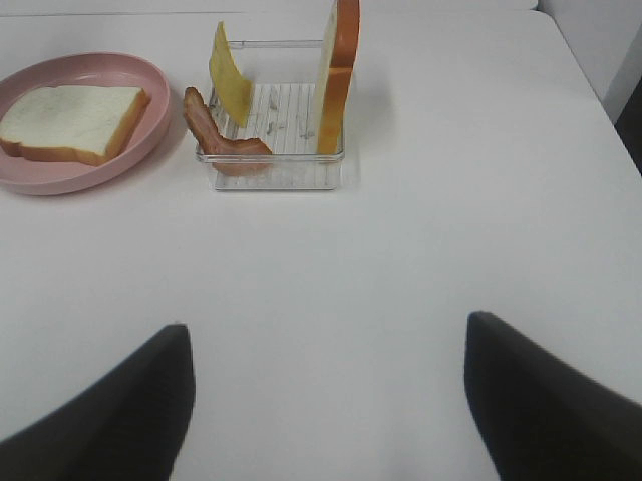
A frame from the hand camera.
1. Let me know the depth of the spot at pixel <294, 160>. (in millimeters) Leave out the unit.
442
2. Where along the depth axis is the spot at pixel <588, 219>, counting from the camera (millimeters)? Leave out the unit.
440
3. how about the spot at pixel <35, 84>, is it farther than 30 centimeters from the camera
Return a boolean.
true
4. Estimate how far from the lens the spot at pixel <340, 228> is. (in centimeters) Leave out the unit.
44.2
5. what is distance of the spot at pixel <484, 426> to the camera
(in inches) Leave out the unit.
4.3
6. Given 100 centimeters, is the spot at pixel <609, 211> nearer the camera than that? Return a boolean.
true
